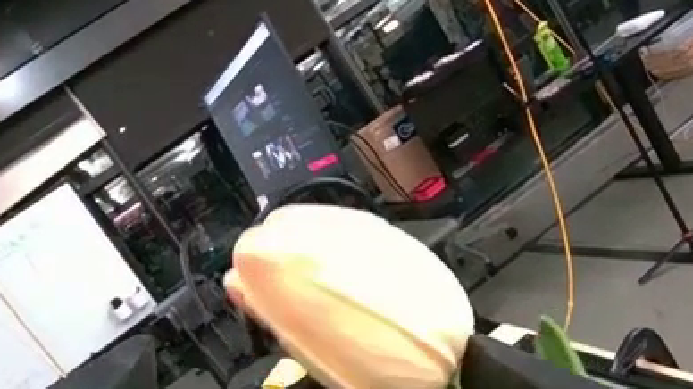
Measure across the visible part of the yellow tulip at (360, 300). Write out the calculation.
Actual size ≈ 3.3 cm
Edge pixels: (300, 362), (419, 241)
Size in pixels = √((419 - 300)² + (362 - 241)²) = 170 px
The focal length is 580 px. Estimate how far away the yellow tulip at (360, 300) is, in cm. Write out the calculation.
Depth = focal length · actual size / size in pixels = 580 · 3.3 / 170 = 11.3 cm
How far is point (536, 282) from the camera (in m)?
2.90
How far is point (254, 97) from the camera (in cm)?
124.4
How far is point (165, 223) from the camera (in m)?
3.48
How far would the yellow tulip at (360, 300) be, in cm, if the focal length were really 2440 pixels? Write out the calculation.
Depth = focal length · actual size / size in pixels = 2440 · 3.3 / 170 = 47.4 cm
